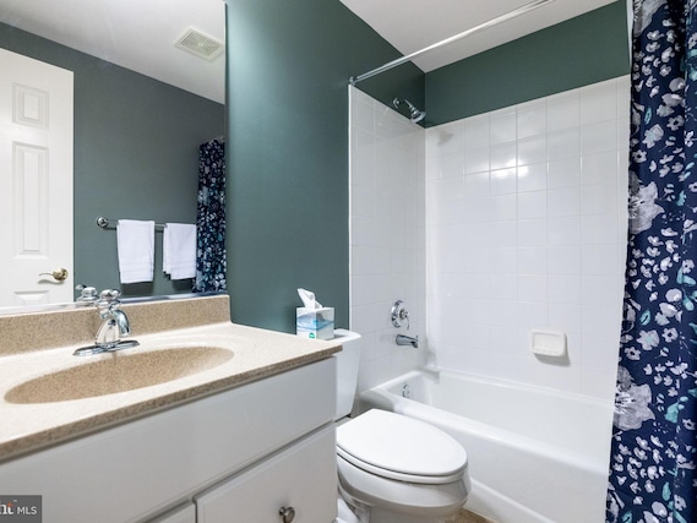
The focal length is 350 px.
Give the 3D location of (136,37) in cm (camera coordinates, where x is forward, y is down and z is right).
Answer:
(107, -69, -65)

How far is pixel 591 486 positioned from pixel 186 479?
1339 millimetres

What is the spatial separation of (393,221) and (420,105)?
2.90ft

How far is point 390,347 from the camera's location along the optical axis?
6.61 feet

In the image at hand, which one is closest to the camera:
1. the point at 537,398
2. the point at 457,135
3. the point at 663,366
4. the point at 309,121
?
the point at 663,366

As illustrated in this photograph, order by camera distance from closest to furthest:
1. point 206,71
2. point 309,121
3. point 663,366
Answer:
point 663,366
point 206,71
point 309,121

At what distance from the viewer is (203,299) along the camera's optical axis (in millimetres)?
1177

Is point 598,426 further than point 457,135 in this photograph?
No

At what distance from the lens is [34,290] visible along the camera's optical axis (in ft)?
2.88

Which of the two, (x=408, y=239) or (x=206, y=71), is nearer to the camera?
(x=206, y=71)

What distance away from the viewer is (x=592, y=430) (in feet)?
5.67

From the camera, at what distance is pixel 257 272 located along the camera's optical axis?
1355 mm

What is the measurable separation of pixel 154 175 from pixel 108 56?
345 millimetres

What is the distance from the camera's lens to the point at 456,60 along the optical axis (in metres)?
2.24

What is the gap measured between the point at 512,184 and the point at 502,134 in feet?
1.01

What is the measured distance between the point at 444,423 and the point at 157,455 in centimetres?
125

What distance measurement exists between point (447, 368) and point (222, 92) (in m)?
1.97

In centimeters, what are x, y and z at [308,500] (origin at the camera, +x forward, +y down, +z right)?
(82, 56, -9)

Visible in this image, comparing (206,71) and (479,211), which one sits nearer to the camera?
(206,71)

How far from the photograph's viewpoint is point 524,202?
2.00 meters

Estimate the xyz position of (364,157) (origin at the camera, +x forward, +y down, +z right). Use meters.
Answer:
(1.86, -0.55, 0.09)

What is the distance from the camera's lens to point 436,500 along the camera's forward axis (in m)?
1.03

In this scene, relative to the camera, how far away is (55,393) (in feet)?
2.39
